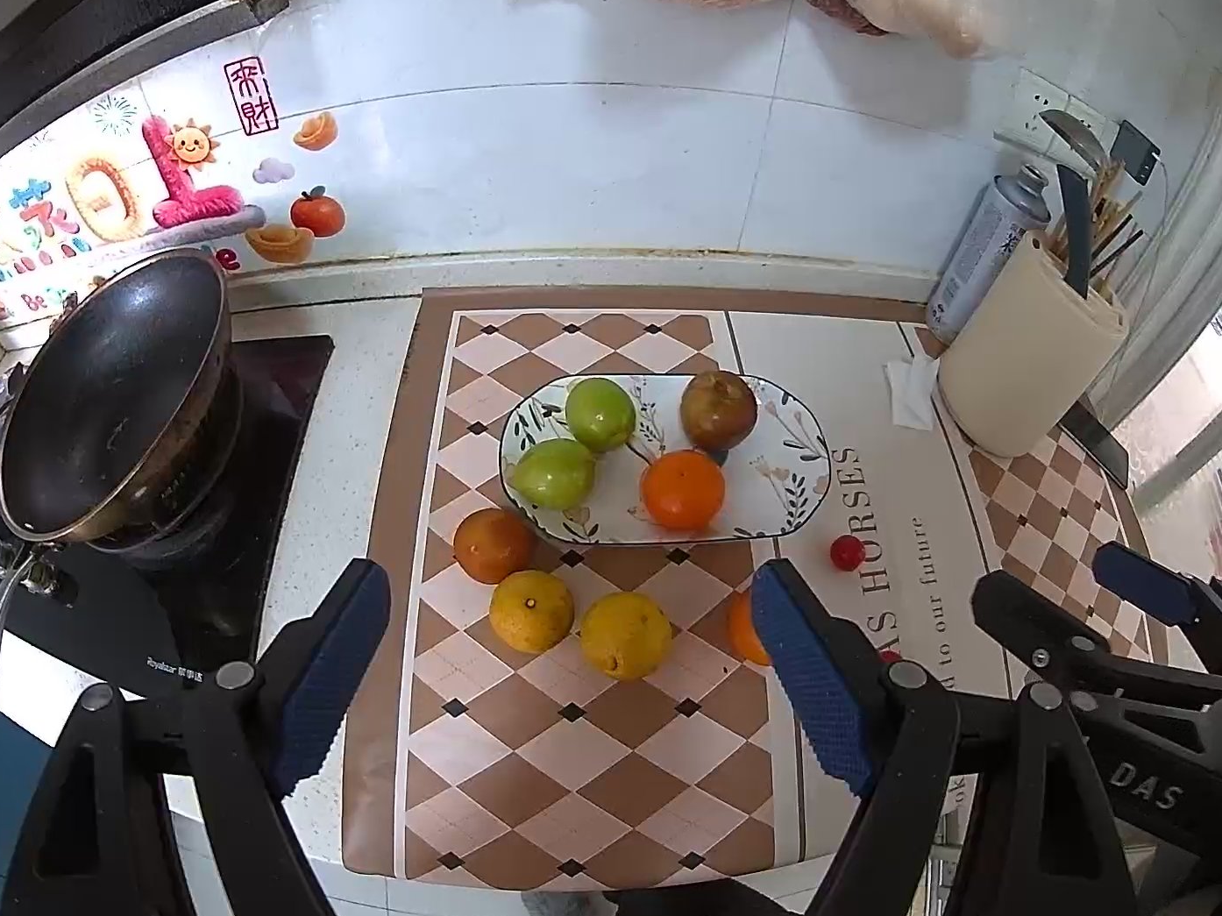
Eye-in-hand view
<question>How wide does the orange located at 683,487 measure?
1: 6.2 centimeters 2: 2.9 centimeters 3: 27.7 centimeters 4: 13.1 centimeters</question>
<answer>1</answer>
<question>Estimate the distance between the camera and the oval floral plate located at 780,468.
1: 43.7 centimeters 2: 30.5 centimeters</question>
<answer>1</answer>
<question>So how far away from us is the orange located at 683,487 in this picture?
1: 37.8 centimeters 2: 66.1 centimeters 3: 115.9 centimeters 4: 203.0 centimeters</question>
<answer>1</answer>
